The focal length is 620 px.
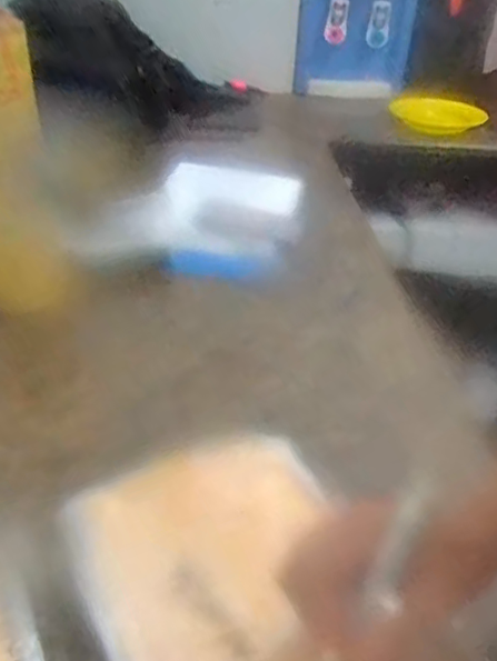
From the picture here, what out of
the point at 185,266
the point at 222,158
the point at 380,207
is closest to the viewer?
the point at 185,266

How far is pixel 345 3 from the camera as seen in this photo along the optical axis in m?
1.452

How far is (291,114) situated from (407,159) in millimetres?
268

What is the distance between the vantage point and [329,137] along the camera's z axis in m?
1.365

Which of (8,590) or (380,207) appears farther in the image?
(380,207)

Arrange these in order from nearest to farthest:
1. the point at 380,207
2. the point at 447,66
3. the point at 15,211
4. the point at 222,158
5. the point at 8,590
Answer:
the point at 8,590 → the point at 15,211 → the point at 222,158 → the point at 380,207 → the point at 447,66

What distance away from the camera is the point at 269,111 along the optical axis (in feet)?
4.723

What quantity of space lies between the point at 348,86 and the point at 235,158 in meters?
0.407

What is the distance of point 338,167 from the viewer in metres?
1.346

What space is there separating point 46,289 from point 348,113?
0.857m

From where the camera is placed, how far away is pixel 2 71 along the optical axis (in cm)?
66.3

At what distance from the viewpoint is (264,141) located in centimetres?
132.7

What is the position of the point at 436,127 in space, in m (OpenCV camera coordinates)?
(0.402, -0.429, 1.396)

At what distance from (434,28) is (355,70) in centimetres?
17.9

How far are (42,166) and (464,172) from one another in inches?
37.10

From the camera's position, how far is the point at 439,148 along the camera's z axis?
138.2 cm

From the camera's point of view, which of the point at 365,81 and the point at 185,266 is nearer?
the point at 185,266

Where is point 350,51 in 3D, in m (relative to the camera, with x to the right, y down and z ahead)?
(0.228, -0.615, 1.472)

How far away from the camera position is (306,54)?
1464 mm

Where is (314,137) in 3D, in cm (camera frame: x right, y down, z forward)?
(13.7, -39.9, 136.0)

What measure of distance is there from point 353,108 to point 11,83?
910 mm

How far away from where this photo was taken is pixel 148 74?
50.40 inches

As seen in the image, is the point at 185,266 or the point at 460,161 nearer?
the point at 185,266
